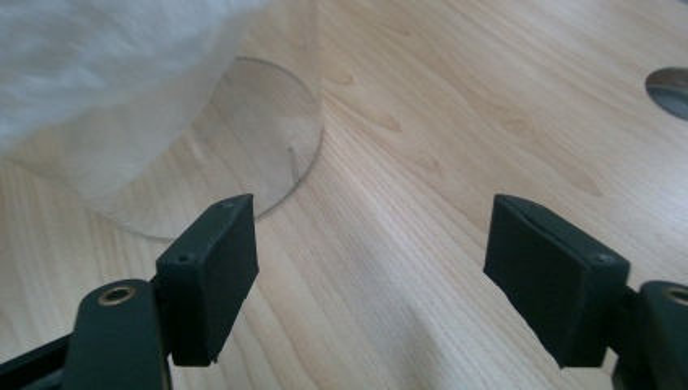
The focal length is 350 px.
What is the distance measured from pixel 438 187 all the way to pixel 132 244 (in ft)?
0.534

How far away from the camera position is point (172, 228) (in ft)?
0.602

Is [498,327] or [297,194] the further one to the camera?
[297,194]

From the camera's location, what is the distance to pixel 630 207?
178mm

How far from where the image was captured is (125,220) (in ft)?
0.616

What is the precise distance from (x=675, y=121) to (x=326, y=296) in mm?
226

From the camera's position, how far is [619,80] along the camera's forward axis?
224mm

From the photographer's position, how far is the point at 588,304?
65 mm

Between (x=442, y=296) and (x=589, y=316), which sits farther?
(x=442, y=296)

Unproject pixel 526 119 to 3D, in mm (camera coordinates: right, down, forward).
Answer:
(110, -45, 211)

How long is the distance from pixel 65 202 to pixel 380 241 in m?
0.176

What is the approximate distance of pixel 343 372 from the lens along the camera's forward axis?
0.479ft

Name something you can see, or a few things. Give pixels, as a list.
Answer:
- container (236,137)

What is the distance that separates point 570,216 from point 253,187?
16.5cm

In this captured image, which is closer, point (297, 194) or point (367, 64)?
point (297, 194)

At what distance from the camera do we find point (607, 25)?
253 mm

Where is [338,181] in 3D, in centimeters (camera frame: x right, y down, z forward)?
(-0.3, -0.7, 19.4)

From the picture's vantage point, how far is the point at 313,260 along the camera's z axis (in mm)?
171
